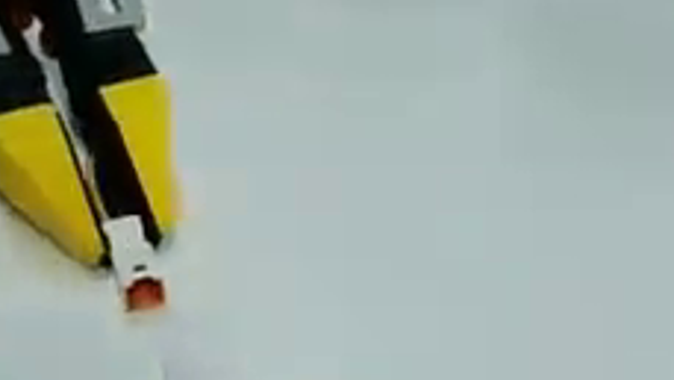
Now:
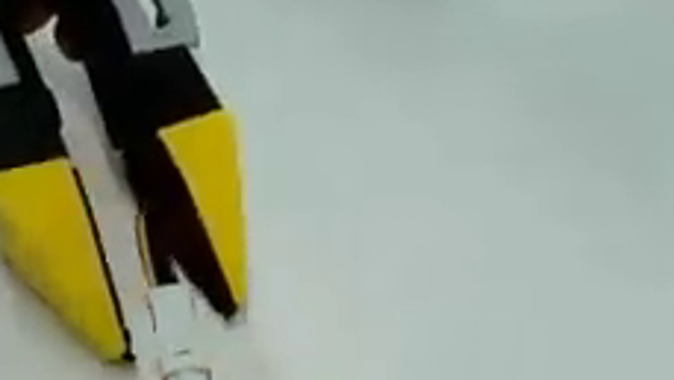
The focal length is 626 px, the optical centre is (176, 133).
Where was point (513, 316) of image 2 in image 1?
[534, 180]
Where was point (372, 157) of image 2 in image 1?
[400, 84]
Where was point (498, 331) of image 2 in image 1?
[526, 189]
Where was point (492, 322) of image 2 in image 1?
[520, 184]
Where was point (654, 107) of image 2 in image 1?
[618, 42]
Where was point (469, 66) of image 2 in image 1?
[461, 19]
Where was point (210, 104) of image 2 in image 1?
moved
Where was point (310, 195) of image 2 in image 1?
[360, 112]
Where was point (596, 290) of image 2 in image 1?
[592, 161]
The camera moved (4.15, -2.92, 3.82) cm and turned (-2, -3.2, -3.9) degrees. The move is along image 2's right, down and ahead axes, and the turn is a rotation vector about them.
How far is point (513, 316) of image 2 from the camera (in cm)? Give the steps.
Same point in image 1: (534, 180)
Lens distortion: too large to triangulate
Depth by eye ≈ 13.9 cm
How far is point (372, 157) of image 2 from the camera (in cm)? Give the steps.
Same point in image 1: (400, 84)
Lens distortion: too large to triangulate
Depth by eye ≈ 19.7 cm
